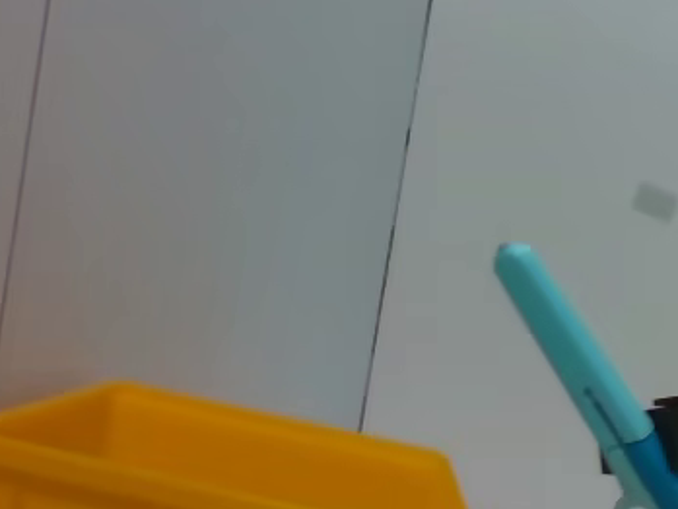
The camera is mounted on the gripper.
Let me know the depth of pixel (x=18, y=317).
22.8 inches
Is pixel (x=249, y=152) further back in the scene than pixel (x=614, y=140)?
No
What's the distance to pixel (x=90, y=449) from the camera position?
23.9 inches
